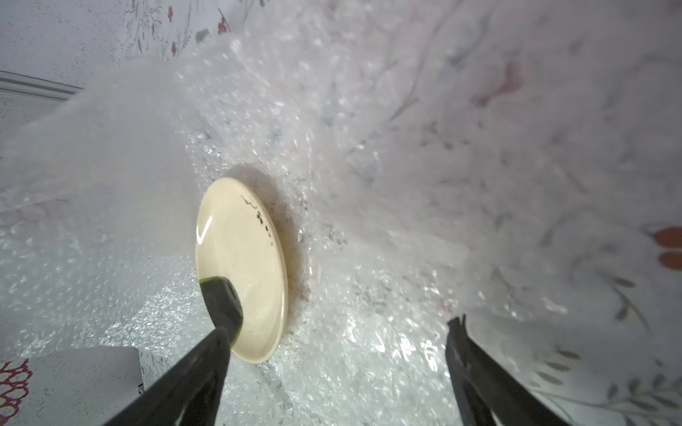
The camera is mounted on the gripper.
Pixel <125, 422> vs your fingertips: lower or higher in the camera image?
Lower
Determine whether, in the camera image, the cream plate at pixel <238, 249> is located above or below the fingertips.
Above
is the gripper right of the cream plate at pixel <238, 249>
Yep
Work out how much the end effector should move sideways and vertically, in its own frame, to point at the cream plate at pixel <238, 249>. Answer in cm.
9.8 cm left, then 4.7 cm down
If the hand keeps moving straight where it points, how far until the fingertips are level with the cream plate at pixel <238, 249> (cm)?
Around 12.5 cm
